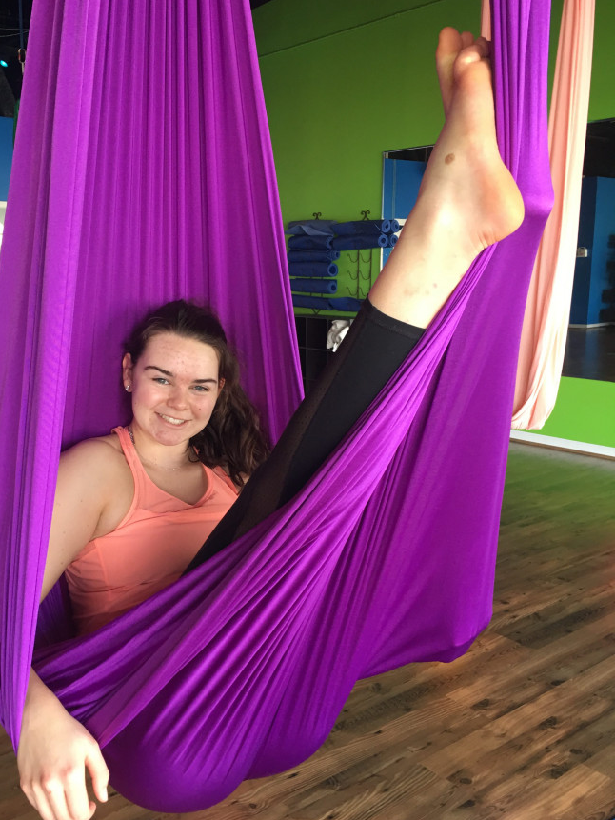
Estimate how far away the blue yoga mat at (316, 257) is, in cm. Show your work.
Endpoints: (287, 256), (339, 256)
True span ≈ 37.0 cm
Apparent span = 339 - 287 = 52 px
Focal length ≈ 750 px
Distance from the camera = focal length · true span / apparent span = 750 · 37.0 / 52 = 533.7 cm
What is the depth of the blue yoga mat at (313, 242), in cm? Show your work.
Endpoints: (287, 243), (332, 243)
True span ≈ 32.4 cm
Apparent span = 332 - 287 = 45 px
Distance from the camera = focal length · true span / apparent span = 750 · 32.4 / 45 = 540.0 cm
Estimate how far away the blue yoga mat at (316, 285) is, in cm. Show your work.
Endpoints: (290, 285), (337, 286)
True span ≈ 33.9 cm
Apparent span = √((337 - 290)² + (286 - 285)²) = 47 px
Distance from the camera = focal length · true span / apparent span = 750 · 33.9 / 47 = 541.0 cm
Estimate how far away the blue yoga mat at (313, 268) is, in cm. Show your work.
Endpoints: (288, 268), (337, 270)
True span ≈ 34.9 cm
Apparent span = √((337 - 288)² + (270 - 268)²) = 49 px
Distance from the camera = focal length · true span / apparent span = 750 · 34.9 / 49 = 534.2 cm
